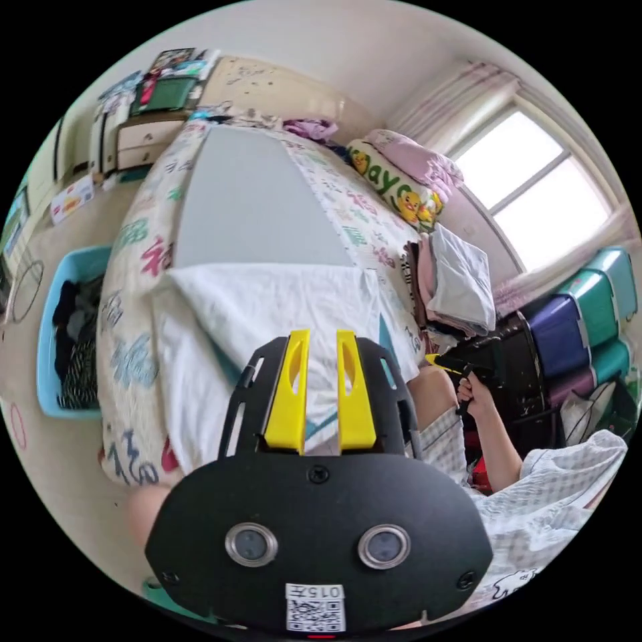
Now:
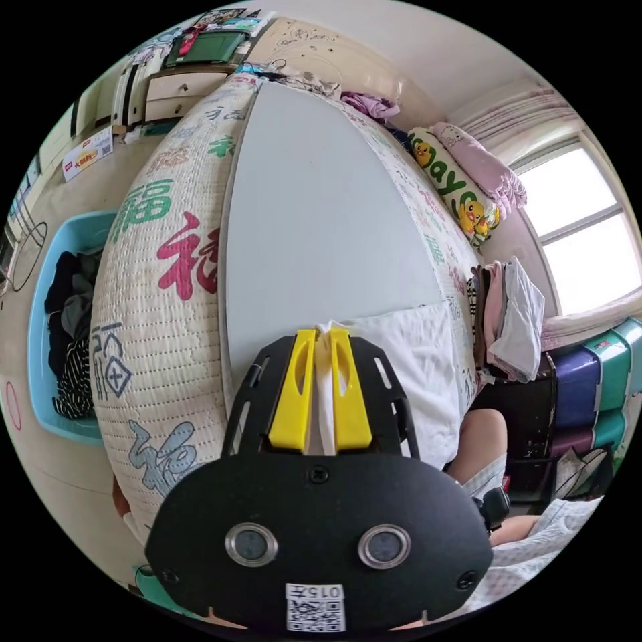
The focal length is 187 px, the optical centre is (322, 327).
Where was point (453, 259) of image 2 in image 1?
[380, 241]
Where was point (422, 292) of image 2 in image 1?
[324, 262]
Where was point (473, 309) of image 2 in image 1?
[408, 278]
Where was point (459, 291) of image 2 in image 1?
[387, 265]
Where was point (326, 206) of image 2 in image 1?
[239, 219]
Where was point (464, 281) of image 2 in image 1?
[396, 258]
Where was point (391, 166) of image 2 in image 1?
[318, 179]
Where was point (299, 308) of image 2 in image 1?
[213, 273]
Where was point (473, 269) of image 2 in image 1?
[405, 246]
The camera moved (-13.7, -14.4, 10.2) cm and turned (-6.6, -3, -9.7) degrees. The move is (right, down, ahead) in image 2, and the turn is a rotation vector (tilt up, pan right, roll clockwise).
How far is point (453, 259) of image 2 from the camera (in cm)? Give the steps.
In image 1: (380, 241)
Lens distortion: too large to triangulate
Depth ~ 58.1 cm
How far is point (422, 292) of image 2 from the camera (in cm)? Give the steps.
In image 1: (324, 262)
Lens distortion: too large to triangulate
Depth ~ 33.9 cm
